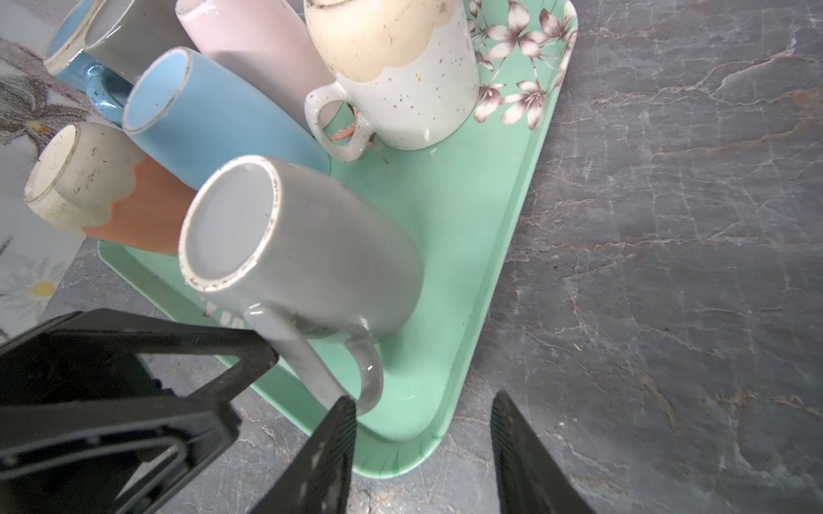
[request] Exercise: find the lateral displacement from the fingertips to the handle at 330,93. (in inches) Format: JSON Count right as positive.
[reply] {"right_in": -2.2}
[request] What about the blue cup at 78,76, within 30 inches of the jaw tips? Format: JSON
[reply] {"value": true}
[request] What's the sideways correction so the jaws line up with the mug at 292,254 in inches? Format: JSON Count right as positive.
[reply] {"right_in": -1.8}
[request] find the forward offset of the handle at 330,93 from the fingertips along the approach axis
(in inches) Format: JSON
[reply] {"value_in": 5.8}
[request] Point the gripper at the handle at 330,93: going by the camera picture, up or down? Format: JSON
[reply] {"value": "up"}
